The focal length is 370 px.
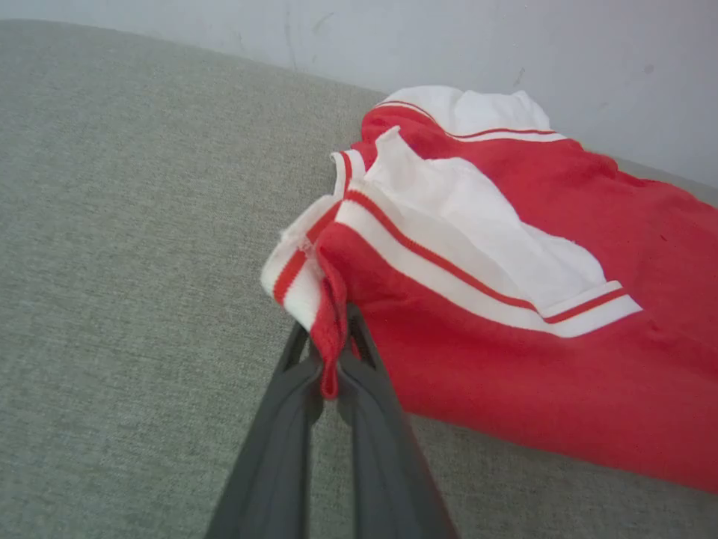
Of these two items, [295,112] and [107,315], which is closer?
[107,315]

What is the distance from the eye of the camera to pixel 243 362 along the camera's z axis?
14.3cm

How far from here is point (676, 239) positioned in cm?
24.3

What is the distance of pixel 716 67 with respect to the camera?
0.380 m

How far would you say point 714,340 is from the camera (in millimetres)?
190

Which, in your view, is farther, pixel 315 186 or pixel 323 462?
pixel 315 186

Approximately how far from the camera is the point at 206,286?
158mm

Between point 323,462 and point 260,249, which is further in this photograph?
point 260,249

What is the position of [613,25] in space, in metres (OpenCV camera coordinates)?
(0.257, -0.246, 0.362)

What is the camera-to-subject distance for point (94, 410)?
124 mm

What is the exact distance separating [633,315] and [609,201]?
0.106 metres

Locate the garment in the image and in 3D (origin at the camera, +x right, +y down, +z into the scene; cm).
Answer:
[540, 299], at (8.3, 1.4, 17.2)

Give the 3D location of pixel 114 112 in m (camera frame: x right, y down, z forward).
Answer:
(-0.156, -0.100, 0.222)

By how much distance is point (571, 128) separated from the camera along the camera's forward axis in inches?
18.06

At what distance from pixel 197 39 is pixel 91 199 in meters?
0.343

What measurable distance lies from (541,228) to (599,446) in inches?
4.72

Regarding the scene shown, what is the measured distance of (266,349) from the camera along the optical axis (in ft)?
0.485

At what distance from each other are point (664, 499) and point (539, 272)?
0.102 metres
